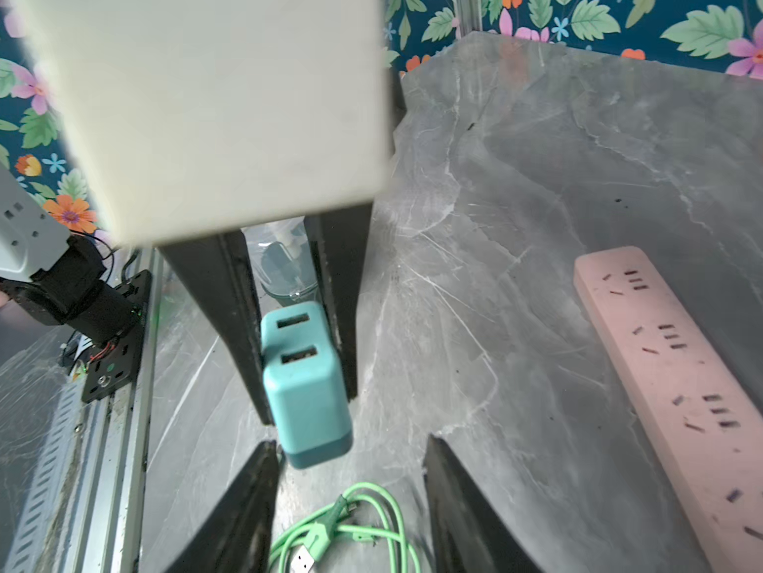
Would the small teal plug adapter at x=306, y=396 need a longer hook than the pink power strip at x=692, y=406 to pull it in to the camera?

no

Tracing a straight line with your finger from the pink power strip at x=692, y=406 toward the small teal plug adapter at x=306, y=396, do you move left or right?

left

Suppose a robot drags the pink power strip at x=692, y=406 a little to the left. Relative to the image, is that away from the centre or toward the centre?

toward the centre

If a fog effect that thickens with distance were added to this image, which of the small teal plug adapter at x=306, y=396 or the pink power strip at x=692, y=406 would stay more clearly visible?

the small teal plug adapter

